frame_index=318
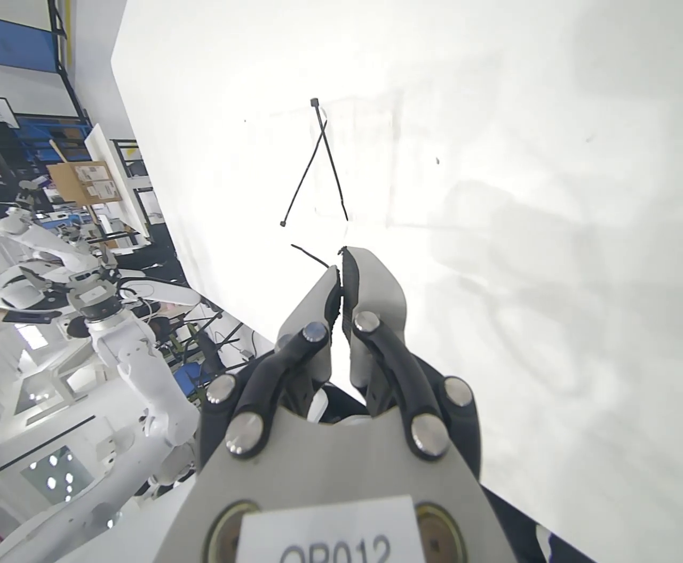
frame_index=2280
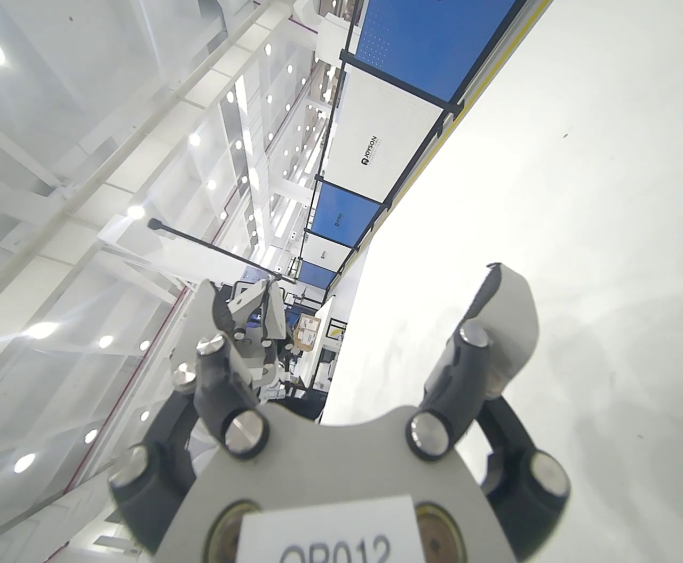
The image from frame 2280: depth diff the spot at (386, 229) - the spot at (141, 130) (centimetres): -295
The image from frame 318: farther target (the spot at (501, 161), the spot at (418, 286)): spot at (418, 286)
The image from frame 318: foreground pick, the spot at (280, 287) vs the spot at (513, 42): spot at (513, 42)
